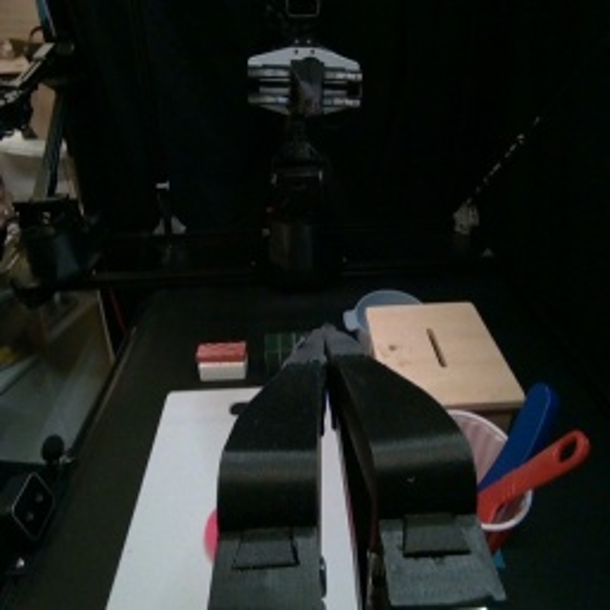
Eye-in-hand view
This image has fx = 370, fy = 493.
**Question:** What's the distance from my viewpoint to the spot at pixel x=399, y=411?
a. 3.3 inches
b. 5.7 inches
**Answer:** a.

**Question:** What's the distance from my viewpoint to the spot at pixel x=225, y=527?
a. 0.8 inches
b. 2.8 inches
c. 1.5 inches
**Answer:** b.

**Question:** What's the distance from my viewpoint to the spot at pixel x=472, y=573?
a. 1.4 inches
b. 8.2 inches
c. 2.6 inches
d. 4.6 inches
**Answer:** c.

